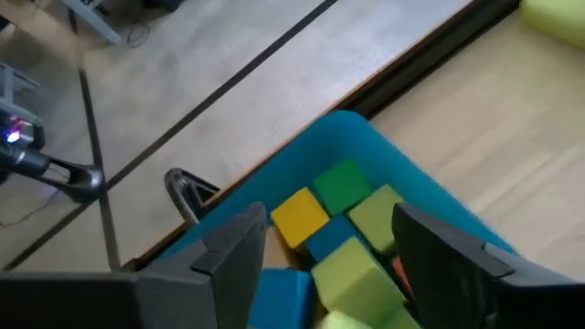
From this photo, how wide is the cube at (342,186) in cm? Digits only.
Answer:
3
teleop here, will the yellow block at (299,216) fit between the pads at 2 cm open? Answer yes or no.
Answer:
no
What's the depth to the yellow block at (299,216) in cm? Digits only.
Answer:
19
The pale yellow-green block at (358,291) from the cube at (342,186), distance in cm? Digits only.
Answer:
7
